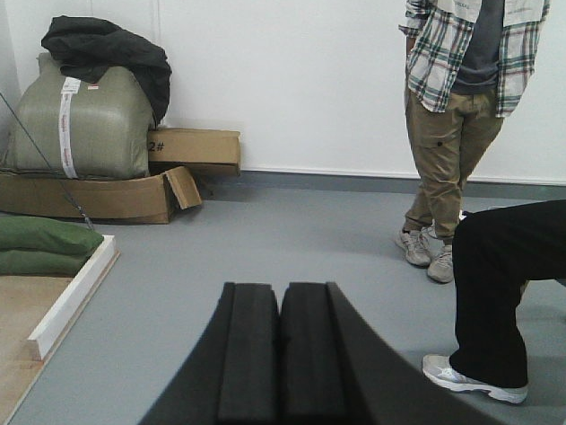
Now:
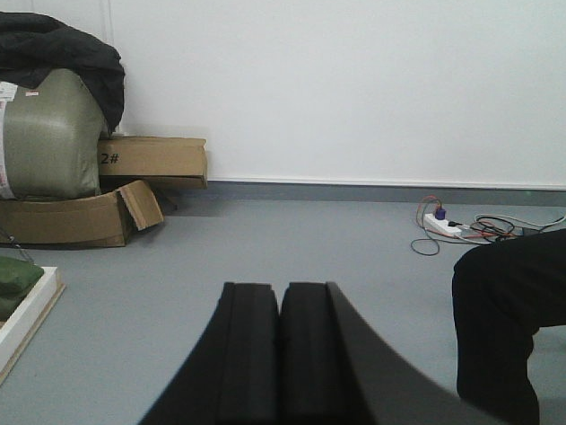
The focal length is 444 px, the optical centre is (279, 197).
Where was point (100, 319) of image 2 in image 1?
[150, 279]
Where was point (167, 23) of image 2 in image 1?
[208, 27]
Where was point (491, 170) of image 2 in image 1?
[505, 165]
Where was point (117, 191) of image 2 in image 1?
[164, 174]
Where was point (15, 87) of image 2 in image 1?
[79, 82]
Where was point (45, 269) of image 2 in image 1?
[105, 236]
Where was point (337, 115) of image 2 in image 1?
[360, 111]
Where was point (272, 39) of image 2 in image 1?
[302, 41]
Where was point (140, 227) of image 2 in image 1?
[182, 207]
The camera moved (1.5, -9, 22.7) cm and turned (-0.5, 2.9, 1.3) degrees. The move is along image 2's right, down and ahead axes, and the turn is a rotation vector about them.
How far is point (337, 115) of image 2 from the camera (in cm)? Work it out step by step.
In image 1: (360, 111)
Lens distortion: small
Corrected for the turn = (360, 111) rotated by (0.5, -2.9, -1.3) degrees = (335, 106)
Parallax in y = 106 - 115 = -9 px, too small to triangulate
Depth by eye ≈ 236.1 cm
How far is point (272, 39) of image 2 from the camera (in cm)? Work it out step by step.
In image 1: (302, 41)
Lens distortion: small
Corrected for the turn = (302, 41) rotated by (0.5, -2.9, -1.3) degrees = (276, 37)
Parallax in x = 276 - 272 = 4 px, too small to triangulate
Depth by eye ≈ 219.9 cm
